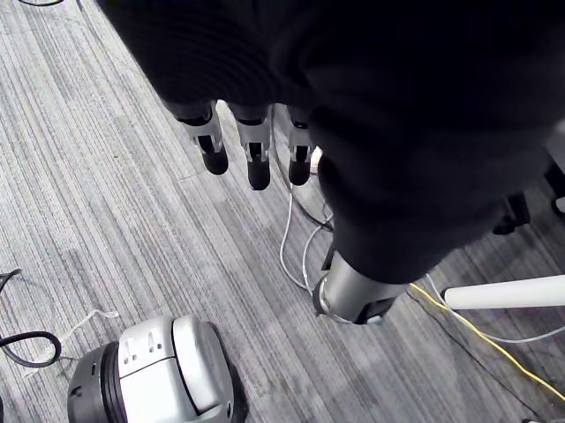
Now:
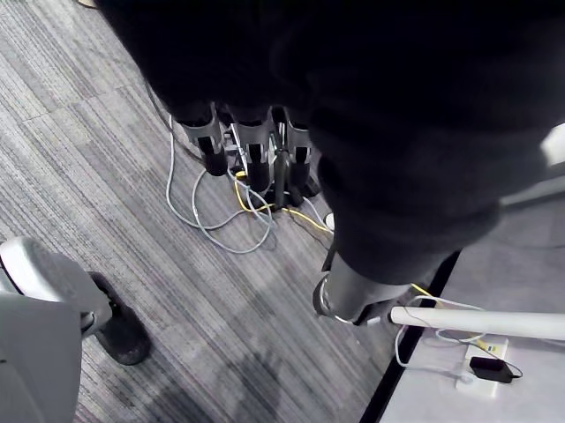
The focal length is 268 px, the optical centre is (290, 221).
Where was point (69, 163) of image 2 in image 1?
[206, 218]
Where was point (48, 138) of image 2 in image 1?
[194, 196]
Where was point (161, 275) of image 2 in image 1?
[266, 334]
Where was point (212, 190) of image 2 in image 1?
[321, 251]
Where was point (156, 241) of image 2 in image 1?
[265, 299]
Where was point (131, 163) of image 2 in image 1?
[255, 220]
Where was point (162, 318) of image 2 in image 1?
[261, 383]
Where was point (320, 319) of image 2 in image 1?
[433, 422]
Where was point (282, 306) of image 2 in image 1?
[387, 395]
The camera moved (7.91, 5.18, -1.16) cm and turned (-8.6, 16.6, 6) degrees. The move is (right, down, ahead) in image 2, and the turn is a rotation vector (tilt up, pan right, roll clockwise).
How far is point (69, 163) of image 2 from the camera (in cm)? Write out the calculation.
Same point in image 1: (206, 218)
Lens distortion: small
Corrected for the turn = (206, 218) rotated by (8.6, -16.6, -6) degrees = (105, 188)
Disparity in x = 105 - 69 = 36 px
Pixels from centre = 105 - 290 = -185 px
Depth = (focal length * move right - pixels from centre * move ahead) / disparity = (268 * 7.91 - (-185) * (-1.16)) / 36 = (2119.88 - 214.6) / 36 = 1905.28 / 36 = 52.9 cm
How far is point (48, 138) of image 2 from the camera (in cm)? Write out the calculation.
Same point in image 1: (194, 196)
Lens distortion: small
Corrected for the turn = (194, 196) rotated by (8.6, -16.6, -6) degrees = (84, 163)
Disparity in x = 84 - 48 = 36 px
Pixels from centre = 84 - 290 = -206 px
Depth = (focal length * move right - pixels from centre * move ahead) / disparity = (268 * 7.91 - (-206) * (-1.16)) / 36 = (2119.88 - 238.96) / 36 = 1880.92 / 36 = 52.2 cm
